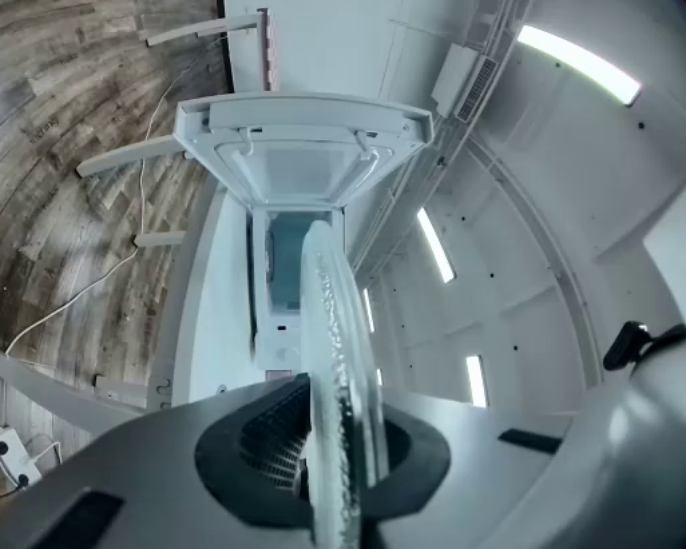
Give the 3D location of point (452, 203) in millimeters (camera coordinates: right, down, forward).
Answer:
(1906, -1204, 3224)

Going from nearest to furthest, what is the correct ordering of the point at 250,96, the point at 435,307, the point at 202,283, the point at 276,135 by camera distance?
the point at 250,96
the point at 276,135
the point at 202,283
the point at 435,307

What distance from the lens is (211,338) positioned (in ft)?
0.801

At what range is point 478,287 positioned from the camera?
113.11 inches

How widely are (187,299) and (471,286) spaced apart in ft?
11.683

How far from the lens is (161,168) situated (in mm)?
878

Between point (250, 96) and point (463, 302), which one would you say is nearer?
point (250, 96)

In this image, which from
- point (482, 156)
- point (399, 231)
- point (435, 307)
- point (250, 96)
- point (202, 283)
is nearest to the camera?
point (250, 96)

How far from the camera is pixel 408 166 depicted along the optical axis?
3302 mm

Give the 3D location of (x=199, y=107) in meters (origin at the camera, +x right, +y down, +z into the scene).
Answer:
(-0.121, -0.150, 0.120)

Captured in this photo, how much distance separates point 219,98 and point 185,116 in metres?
0.038

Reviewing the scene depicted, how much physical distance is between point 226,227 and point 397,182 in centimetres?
399.5

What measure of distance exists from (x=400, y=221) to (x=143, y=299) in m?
4.340

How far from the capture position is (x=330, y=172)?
30.1 centimetres

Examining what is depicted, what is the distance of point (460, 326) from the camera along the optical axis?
10.328 feet

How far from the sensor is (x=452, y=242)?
3.299 m

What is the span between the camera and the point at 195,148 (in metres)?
0.149

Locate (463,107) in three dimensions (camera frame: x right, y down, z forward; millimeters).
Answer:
(1723, -2261, 2133)

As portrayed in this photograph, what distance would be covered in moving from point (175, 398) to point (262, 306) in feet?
1.134

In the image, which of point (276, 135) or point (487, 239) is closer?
point (276, 135)

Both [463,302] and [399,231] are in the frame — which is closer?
[463,302]

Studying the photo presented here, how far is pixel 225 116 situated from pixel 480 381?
3.002 metres

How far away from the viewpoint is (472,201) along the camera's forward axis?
9.320 ft
